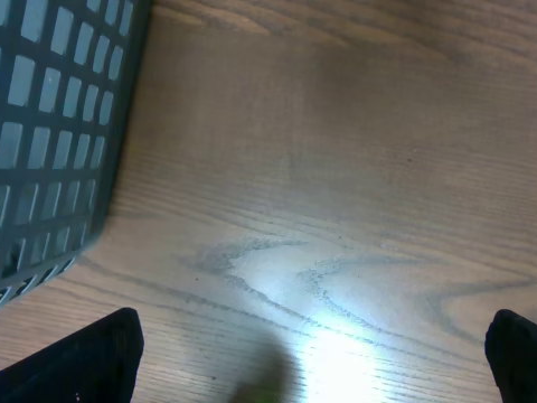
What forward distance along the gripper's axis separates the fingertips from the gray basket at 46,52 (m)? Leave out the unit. 0.156
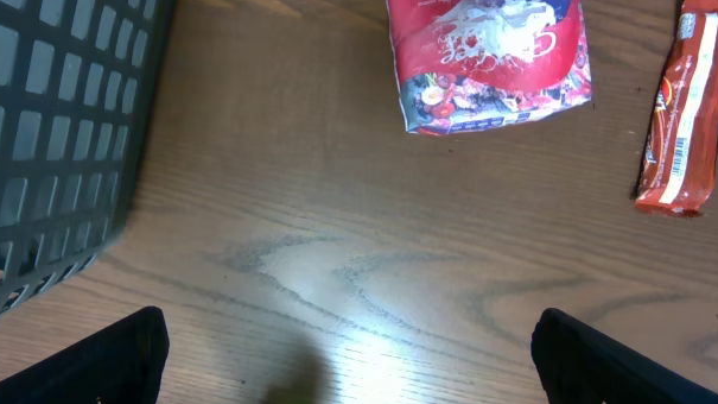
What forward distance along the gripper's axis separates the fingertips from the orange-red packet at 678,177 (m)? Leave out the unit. 0.215
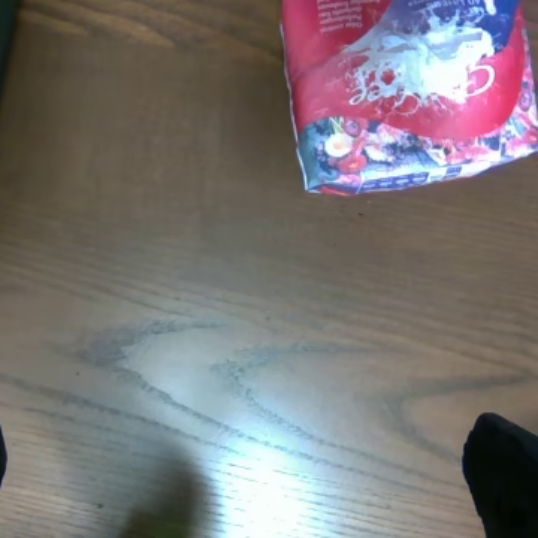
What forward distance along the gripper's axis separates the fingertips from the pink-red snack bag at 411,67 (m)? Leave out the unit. 0.212
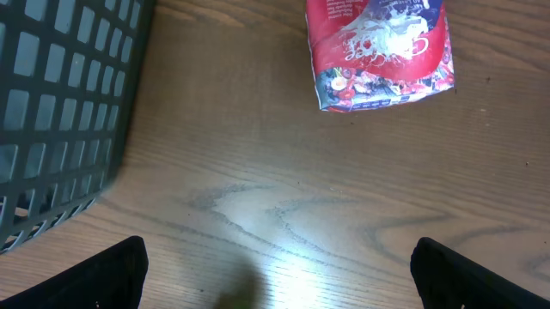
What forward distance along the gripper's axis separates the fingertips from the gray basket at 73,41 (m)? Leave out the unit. 0.156
